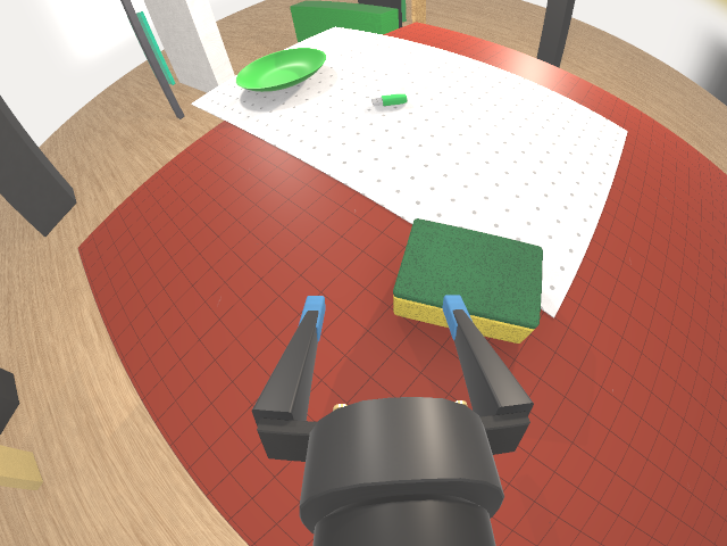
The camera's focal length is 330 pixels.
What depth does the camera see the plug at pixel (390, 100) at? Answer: 354 mm
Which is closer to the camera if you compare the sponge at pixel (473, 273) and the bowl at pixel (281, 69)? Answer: The sponge
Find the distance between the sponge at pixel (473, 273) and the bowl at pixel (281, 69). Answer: 448 mm
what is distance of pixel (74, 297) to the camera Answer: 1208 mm
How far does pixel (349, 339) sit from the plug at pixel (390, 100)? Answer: 284 mm
